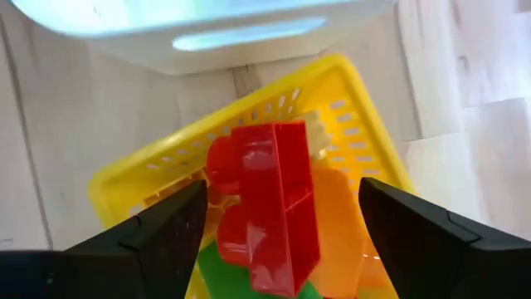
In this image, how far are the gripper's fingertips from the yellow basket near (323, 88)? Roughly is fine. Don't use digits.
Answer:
fifty-one millimetres
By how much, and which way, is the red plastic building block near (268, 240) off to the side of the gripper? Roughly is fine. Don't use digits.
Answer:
nine millimetres left
